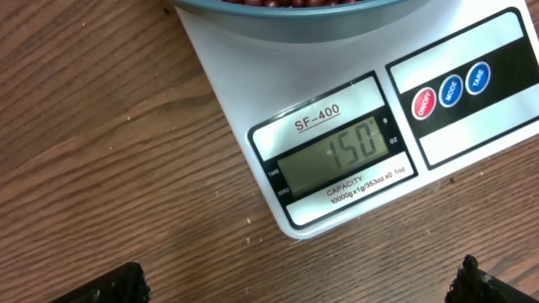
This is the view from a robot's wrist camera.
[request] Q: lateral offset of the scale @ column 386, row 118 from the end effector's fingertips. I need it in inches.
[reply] Right 1.5 in
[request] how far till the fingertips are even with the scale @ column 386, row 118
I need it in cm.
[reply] ~8.1 cm
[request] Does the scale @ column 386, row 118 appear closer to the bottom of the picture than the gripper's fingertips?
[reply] No
